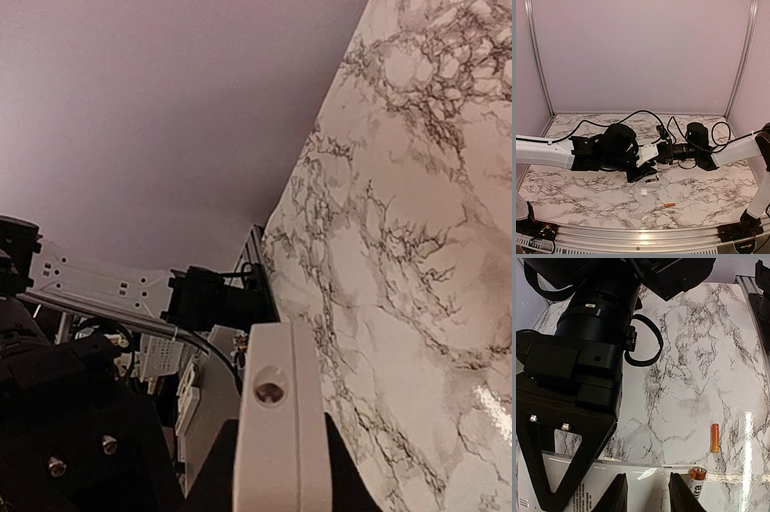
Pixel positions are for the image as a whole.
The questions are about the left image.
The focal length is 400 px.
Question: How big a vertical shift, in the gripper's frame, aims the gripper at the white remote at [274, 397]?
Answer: Just 1.8 cm up.

